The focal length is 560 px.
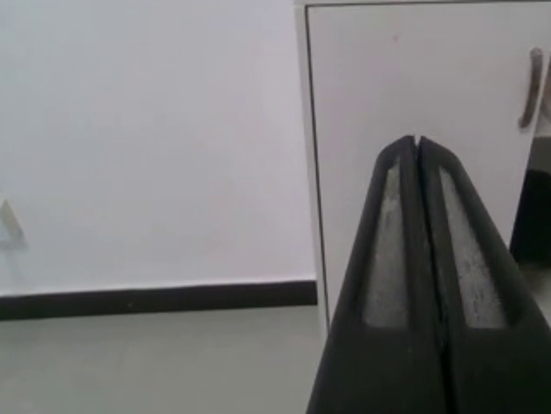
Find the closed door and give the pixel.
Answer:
(414, 122)

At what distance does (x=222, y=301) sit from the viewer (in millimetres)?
1231

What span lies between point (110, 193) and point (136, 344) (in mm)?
342

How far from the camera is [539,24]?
51.5 cm

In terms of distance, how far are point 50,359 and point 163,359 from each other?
227 millimetres

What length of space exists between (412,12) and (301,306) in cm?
82.1

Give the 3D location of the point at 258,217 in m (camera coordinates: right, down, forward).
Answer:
(-0.027, 0.018, 1.088)

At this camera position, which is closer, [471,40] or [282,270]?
[471,40]

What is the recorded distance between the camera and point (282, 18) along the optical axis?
2.659ft

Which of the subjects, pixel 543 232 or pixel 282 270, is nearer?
pixel 543 232

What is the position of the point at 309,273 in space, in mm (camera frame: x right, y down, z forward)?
(76, 137, 1182)

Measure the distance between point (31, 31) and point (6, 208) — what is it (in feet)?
1.175

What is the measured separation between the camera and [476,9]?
50.7 cm

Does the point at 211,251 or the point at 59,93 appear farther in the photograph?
the point at 211,251

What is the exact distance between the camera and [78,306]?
4.145ft

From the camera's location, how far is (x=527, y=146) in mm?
612

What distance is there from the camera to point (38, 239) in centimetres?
115.6

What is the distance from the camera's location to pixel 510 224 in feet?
2.262
